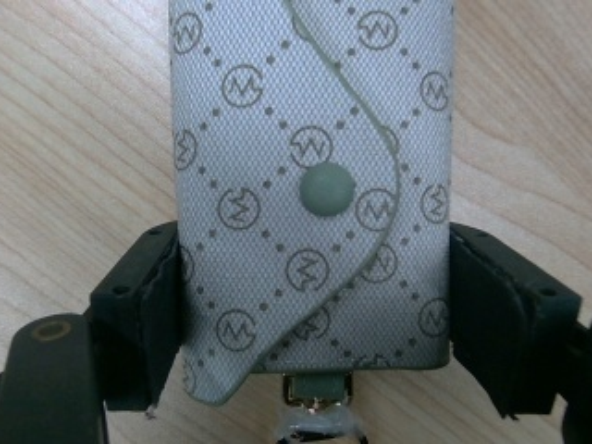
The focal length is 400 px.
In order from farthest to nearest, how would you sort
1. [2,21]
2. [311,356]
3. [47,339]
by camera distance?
[2,21] → [311,356] → [47,339]

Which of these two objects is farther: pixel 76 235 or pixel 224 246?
pixel 76 235

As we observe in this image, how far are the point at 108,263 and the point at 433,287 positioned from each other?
0.280ft

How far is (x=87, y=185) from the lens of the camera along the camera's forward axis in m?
0.109

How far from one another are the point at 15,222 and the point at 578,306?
0.429ft

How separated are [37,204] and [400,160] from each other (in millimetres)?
97

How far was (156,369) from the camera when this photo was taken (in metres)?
0.071

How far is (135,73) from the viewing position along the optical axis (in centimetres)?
10.7

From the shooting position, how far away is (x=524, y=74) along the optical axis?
113mm

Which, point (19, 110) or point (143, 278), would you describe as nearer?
point (143, 278)

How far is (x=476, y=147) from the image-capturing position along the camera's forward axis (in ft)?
0.375

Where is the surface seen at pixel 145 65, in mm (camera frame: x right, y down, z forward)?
(-41, -43, 107)

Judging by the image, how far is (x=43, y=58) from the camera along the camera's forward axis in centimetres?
10.6

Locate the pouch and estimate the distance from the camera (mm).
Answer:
(311, 185), 75 mm

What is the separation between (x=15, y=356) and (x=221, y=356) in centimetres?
3.6

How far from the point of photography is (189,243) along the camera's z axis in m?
0.079

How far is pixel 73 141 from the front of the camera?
10.8 cm

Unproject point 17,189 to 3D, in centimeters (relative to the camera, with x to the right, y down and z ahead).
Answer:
(-7.8, -0.9, 10.8)
